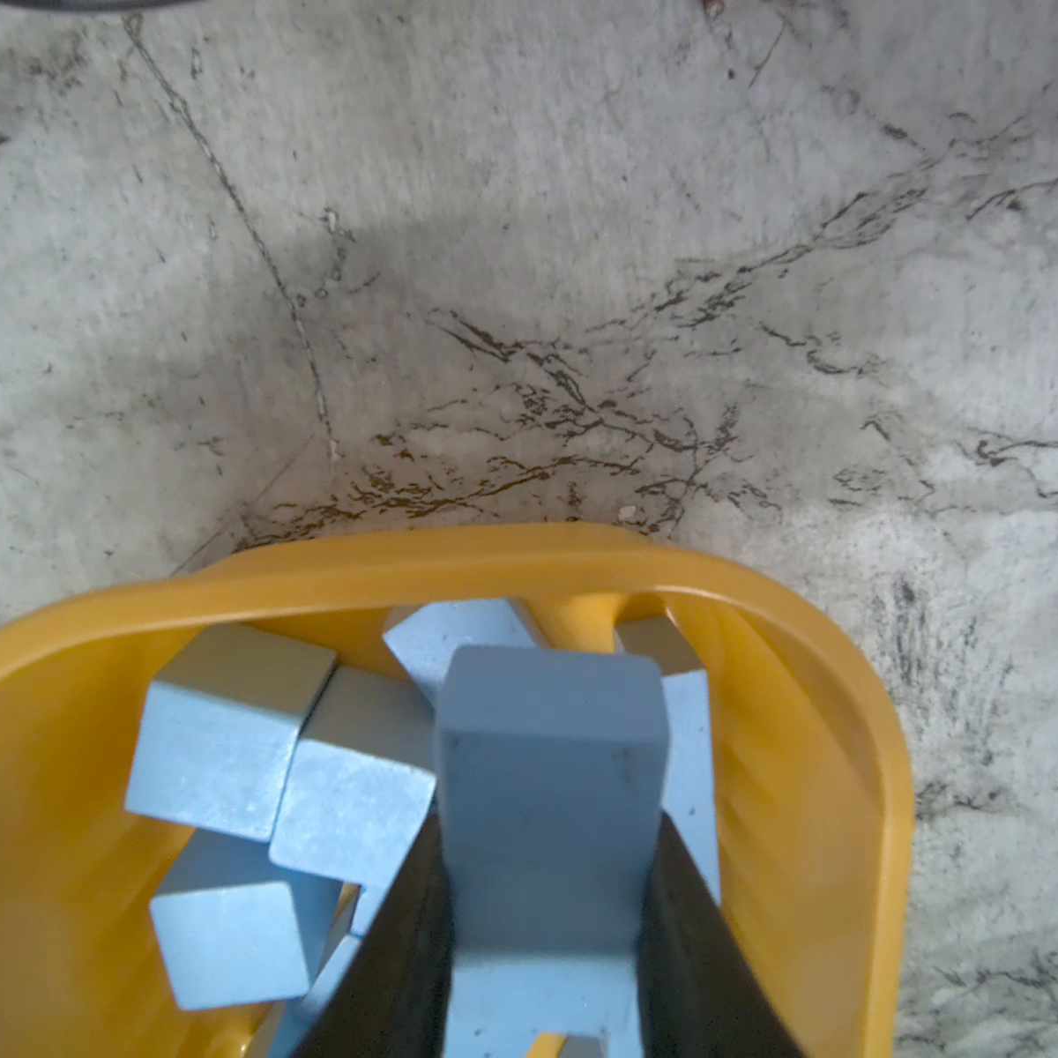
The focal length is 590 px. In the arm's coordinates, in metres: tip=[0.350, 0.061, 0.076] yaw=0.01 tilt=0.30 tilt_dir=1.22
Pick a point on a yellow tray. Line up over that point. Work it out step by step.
Yellow tray: pixel (1, 868)
Where the gripper would land: (551, 851)
Error right in the image ≈ -0.094 m
Error up in the image ≈ -0.009 m
Image right, in the arm's axes = (cos(yaw), sin(yaw)) = (cos(0.01), sin(0.01)) = (1.000, 0.010)
Image up, in the arm's axes = (-sin(yaw), cos(yaw)) = (-0.010, 1.000)
Move = error right · image right + error up · image up = -0.094 · (1.000, 0.010) + (-0.009) · (-0.010, 1.000) = (-0.094, -0.010) m
New position = tip + move = (0.350, 0.061) + (-0.094, -0.010) = (0.256, 0.051) m
Length of the move = √((-0.094)² + (-0.010)²) = 0.095 m
Already lined up (within 0.02 m)? 0.095 ≥ 0.02, so no
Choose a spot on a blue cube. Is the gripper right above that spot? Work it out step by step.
Blue cube: pixel (695, 813)
Where the gripper would land: (551, 851)
Error right in the image ≈ 0.038 m
Error up in the image ≈ -0.022 m, after correcting for the viewing angle (in raw pixels, the point is above the landing spot)
Image right, in the arm's axes = (cos(yaw), sin(yaw)) = (cos(0.01), sin(0.01)) = (1.000, 0.010)
Image up, in the arm's axes = (-sin(yaw), cos(yaw)) = (-0.010, 1.000)
Move = error right · image right + error up · image up = 0.038 · (1.000, 0.010) + (-0.022) · (-0.010, 1.000) = (0.038, -0.022) m
New position = tip + move = (0.350, 0.061) + (0.038, -0.022) = (0.388, 0.039) m
Length of the move = √(0.038² + (-0.022)²) = 0.044 m
Lined up (within 0.02 m)? 0.044 ≥ 0.02, so no
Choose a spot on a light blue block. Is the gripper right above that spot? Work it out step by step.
Light blue block: pixel (230, 699)
Where the gripper would land: (551, 851)
Error right in the image ≈ -0.062 m
Error up in the image ≈ 0.011 m
Image right, in the arm's axes = (cos(yaw), sin(yaw)) = (cos(0.01), sin(0.01)) = (1.000, 0.010)
Image up, in the arm's axes = (-sin(yaw), cos(yaw)) = (-0.010, 1.000)
Move = error right · image right + error up · image up = -0.062 · (1.000, 0.010) + 0.011 · (-0.010, 1.000) = (-0.062, 0.010) m
New position = tip + move = (0.350, 0.061) + (-0.062, 0.010) = (0.288, 0.071) m
Length of the move = √((-0.062)² + 0.010²) = 0.063 m
Lined up (within 0.02 m)? 0.063 ≥ 0.02, so no
